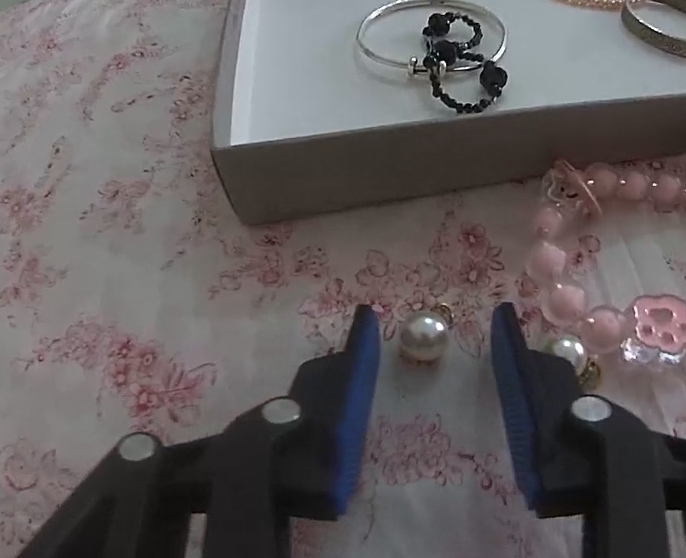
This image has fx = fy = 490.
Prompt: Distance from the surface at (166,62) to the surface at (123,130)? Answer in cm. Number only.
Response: 5.1

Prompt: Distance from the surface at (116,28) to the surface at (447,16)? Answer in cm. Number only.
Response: 20.1

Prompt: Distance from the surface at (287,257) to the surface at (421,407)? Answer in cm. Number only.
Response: 6.1

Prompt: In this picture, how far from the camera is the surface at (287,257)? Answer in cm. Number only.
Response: 15.0

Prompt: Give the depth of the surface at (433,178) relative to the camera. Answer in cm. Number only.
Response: 14.5

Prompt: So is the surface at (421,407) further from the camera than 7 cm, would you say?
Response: Yes

